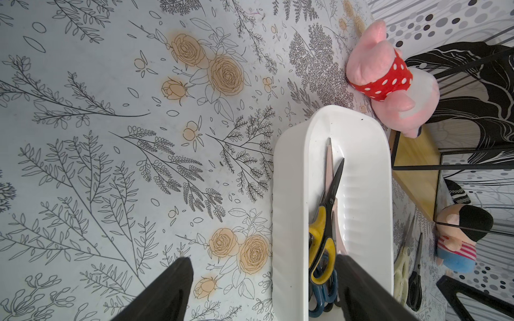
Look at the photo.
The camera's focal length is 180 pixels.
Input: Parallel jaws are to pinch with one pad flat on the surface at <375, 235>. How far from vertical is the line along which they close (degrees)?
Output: 89
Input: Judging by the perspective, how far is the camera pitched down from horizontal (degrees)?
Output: 58
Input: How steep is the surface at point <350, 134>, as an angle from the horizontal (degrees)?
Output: 88
